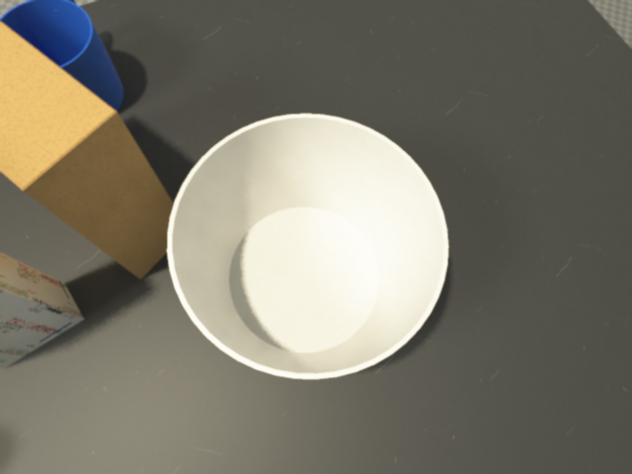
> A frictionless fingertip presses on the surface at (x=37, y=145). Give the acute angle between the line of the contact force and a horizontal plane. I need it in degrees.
90
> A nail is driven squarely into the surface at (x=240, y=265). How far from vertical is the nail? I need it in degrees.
0
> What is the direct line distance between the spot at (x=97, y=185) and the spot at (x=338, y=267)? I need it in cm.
20
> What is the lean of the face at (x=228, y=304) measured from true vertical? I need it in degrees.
21
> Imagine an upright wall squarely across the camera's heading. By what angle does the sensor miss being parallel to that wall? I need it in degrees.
70
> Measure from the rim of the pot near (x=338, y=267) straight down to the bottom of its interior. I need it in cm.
11
